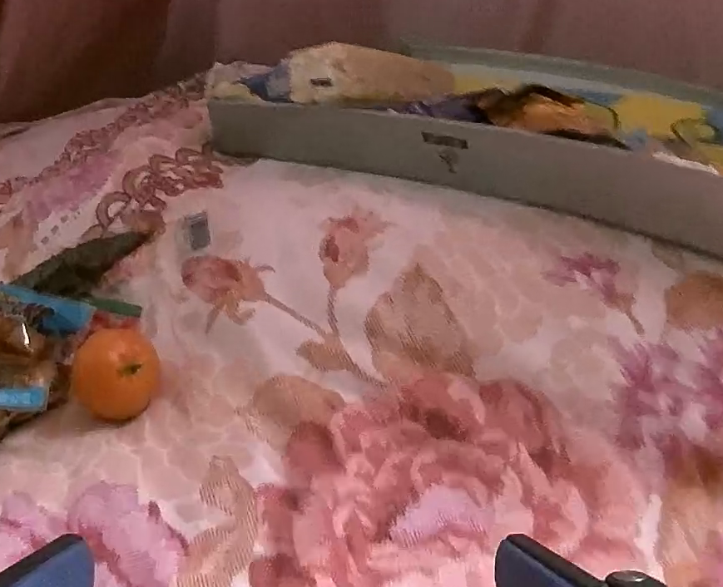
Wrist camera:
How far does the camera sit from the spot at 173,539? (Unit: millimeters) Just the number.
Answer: 179
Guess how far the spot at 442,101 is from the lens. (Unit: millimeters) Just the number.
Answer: 336
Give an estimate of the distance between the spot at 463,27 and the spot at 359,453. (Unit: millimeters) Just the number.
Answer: 513
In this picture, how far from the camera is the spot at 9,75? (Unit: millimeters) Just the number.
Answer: 527
